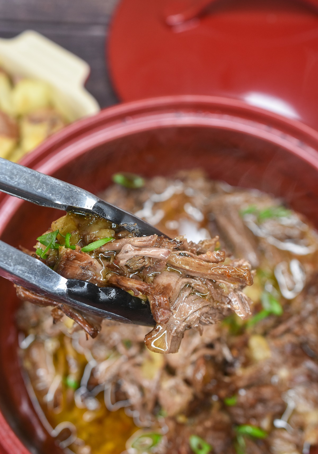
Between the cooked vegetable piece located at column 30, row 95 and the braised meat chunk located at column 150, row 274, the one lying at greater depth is the cooked vegetable piece.
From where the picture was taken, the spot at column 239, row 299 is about 0.19 metres away.
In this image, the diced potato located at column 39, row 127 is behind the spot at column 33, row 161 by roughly 0.07 metres.
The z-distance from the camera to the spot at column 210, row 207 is 0.30 metres.
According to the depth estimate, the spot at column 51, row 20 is 0.38 metres from the camera.
